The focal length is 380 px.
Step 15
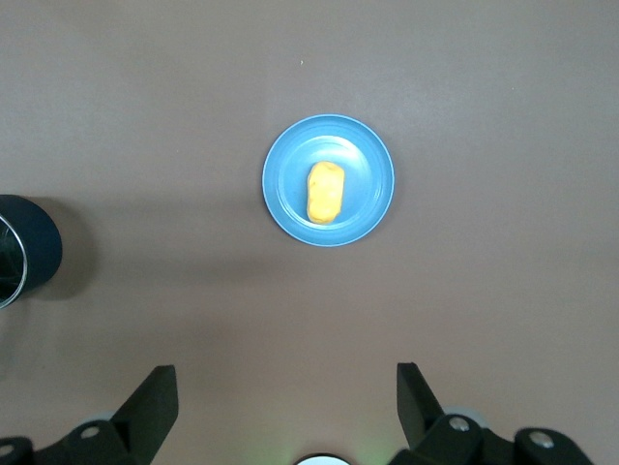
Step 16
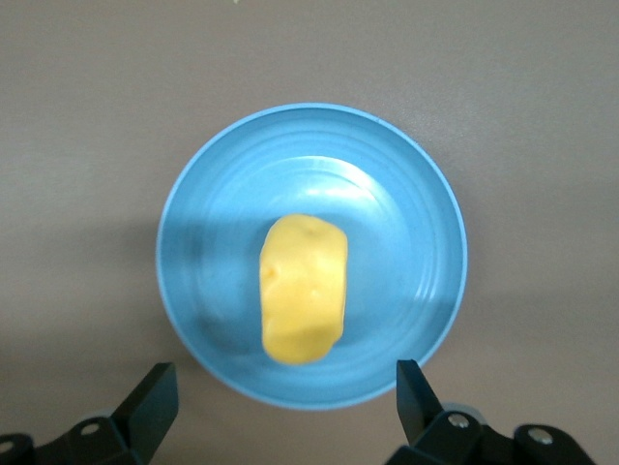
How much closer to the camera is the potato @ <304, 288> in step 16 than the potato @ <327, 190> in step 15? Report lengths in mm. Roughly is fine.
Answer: 325
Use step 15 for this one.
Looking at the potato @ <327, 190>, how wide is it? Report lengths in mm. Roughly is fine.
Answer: 51
